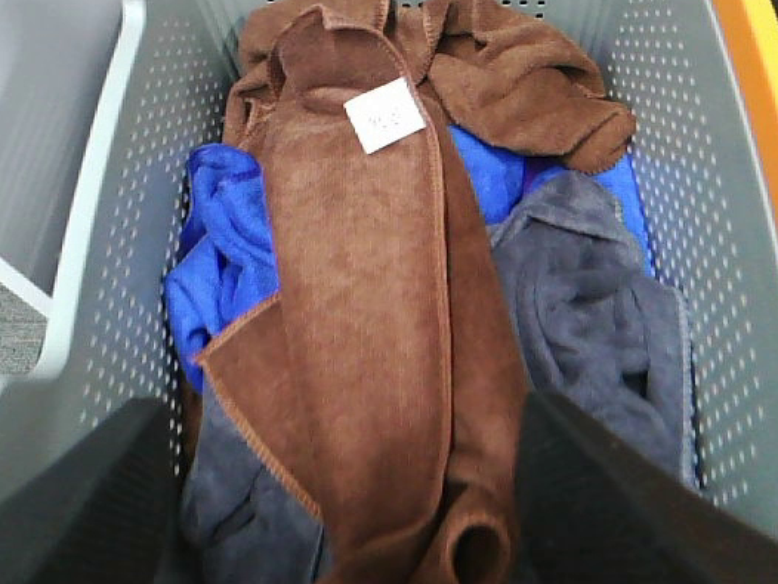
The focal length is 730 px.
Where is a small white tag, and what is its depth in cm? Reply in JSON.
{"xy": [383, 114], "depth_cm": 34.5}
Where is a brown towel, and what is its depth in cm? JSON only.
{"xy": [374, 385], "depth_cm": 30.5}
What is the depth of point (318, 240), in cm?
33.7
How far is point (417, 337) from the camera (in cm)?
31.4
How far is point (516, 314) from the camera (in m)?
0.342
